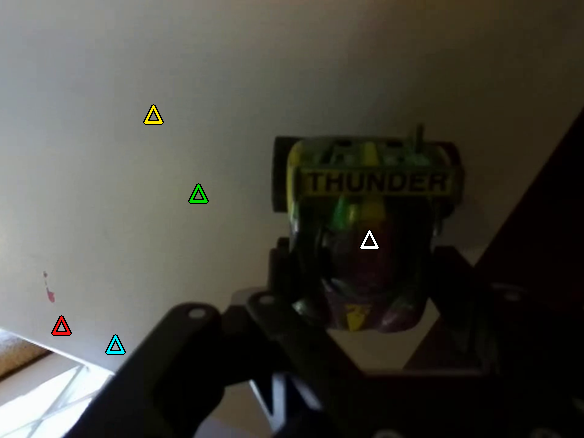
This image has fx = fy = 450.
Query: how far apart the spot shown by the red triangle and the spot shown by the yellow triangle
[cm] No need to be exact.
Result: 14 cm
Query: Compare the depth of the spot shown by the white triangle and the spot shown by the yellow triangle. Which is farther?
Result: the spot shown by the yellow triangle
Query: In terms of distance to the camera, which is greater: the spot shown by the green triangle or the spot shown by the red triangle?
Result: the spot shown by the red triangle
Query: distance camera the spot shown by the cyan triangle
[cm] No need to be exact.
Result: 26 cm
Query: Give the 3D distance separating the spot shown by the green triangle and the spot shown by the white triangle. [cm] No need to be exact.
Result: 10 cm
